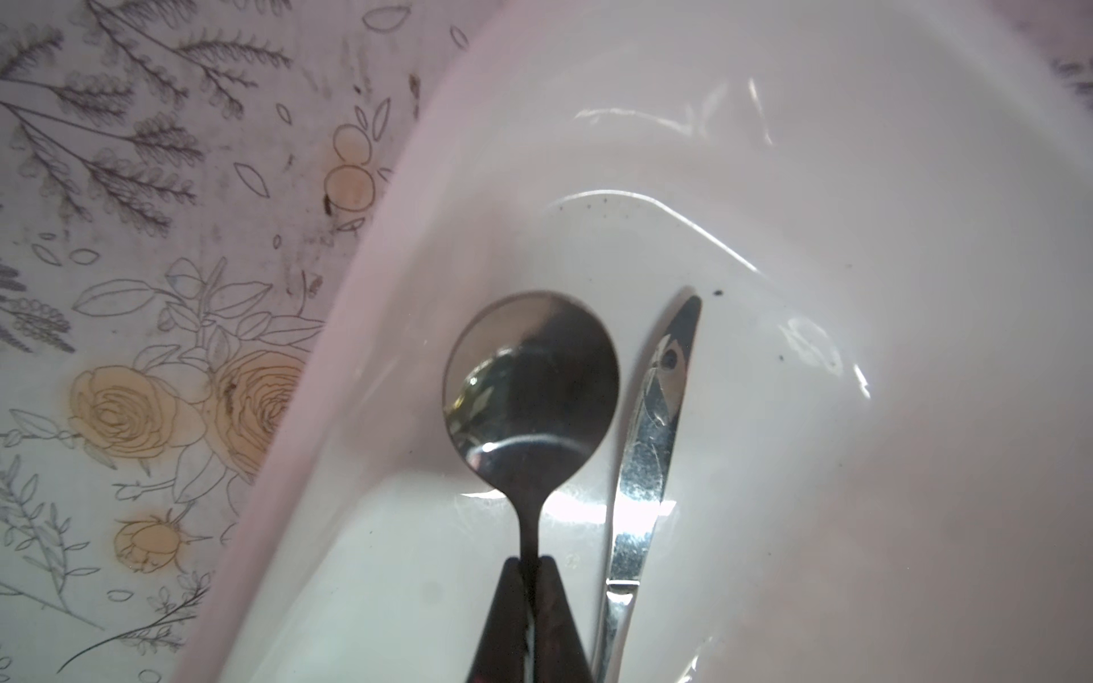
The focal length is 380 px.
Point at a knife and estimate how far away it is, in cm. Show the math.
Location: (650, 437)
Edge pixels: (617, 483), (663, 492)
Apparent size = √((663 - 617)² + (492 - 483)²) = 47 px
True size ≈ 1.6 cm
Distance = focal length × true size / apparent size = 380 × 1.6 / 47 = 12.9 cm
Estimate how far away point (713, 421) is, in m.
0.124
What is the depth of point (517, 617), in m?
0.073
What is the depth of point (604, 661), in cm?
13.8
